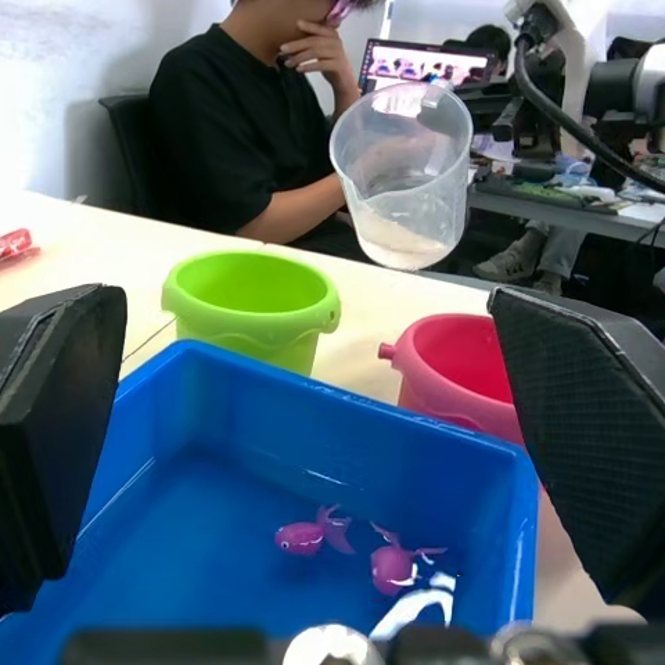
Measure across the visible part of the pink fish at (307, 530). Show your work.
Actual size ~ 3.6 cm
Edges: (277, 532), (346, 529)
Size in pixels = sqrt((346 - 277)**2 + (532 - 529)**2) = 69 px
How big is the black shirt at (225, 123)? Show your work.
Actual size ~ 29.5 cm
Edges: (180, 47), (271, 199)
Size in pixels = sqrt((271 - 180)**2 + (199 - 47)**2) = 177 px
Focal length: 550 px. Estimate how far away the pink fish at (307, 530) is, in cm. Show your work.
Depth = focal length * actual size / size in pixels = 550 * 3.6 / 69 = 28.7 cm
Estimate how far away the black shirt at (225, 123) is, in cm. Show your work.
Depth = focal length * actual size / size in pixels = 550 * 29.5 / 177 = 91.7 cm
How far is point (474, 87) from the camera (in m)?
0.36
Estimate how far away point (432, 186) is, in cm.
33.8
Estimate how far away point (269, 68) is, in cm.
101.4
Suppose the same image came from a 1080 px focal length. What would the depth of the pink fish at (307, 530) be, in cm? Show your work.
Depth = focal length * actual size / size in pixels = 1080 * 3.6 / 69 = 56.3 cm
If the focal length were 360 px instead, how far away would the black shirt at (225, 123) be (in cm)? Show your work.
Depth = focal length * actual size / size in pixels = 360 * 29.5 / 177 = 60.0 cm
